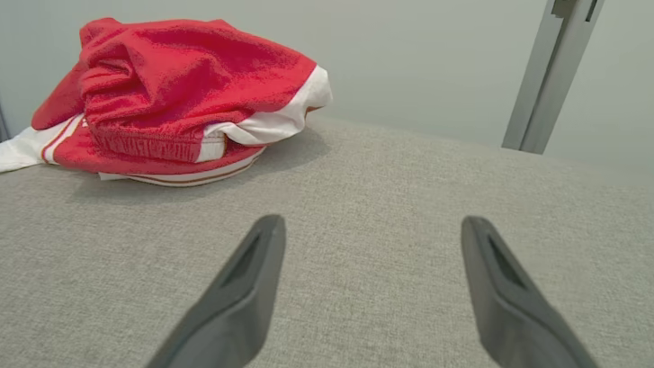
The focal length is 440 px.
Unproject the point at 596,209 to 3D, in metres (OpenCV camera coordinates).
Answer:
(0.222, 0.020, 0.345)

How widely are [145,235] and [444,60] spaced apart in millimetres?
557

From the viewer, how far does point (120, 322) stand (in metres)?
0.225

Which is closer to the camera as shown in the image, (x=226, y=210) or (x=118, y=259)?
(x=118, y=259)

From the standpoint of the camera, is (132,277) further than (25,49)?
No

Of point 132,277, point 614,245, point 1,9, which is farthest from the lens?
point 1,9

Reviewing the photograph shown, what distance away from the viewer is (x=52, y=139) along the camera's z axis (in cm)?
36.2

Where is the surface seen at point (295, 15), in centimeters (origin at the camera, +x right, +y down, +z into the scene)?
(-4.7, -26.0, 70.2)

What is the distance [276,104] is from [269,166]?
0.182ft

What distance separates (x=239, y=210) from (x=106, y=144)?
0.092 metres

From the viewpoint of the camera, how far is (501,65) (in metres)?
0.681

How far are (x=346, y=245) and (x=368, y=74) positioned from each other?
498mm

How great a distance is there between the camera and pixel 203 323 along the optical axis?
76 mm

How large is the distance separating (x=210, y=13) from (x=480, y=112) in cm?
46.2

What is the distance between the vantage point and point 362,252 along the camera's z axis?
276mm

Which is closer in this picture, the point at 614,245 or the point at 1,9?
the point at 614,245

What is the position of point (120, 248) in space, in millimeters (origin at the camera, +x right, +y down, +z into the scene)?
(-122, 39, 270)

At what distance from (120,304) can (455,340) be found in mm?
177

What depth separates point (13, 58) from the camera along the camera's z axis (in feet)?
2.702

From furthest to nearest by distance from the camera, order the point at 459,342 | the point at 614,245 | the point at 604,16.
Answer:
1. the point at 604,16
2. the point at 614,245
3. the point at 459,342

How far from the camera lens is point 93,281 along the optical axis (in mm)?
248

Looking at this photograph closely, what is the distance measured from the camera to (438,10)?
65.9 centimetres

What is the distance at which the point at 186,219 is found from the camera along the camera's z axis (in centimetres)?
29.6
